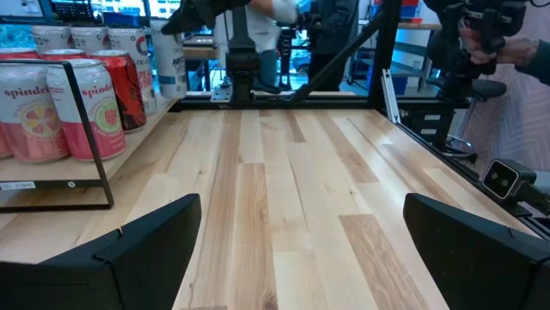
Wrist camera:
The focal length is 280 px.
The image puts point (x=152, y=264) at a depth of 7.3 cm.
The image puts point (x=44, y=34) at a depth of 42.5 cm.
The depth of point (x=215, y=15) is 51.0 cm.
